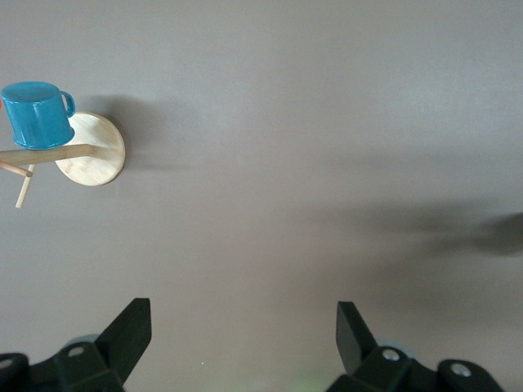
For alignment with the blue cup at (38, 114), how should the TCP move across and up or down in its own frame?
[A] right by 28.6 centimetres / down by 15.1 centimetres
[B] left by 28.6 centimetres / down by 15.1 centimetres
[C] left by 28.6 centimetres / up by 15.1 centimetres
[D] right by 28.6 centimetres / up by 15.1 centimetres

C

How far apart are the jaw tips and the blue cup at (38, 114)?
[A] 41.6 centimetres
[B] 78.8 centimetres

A

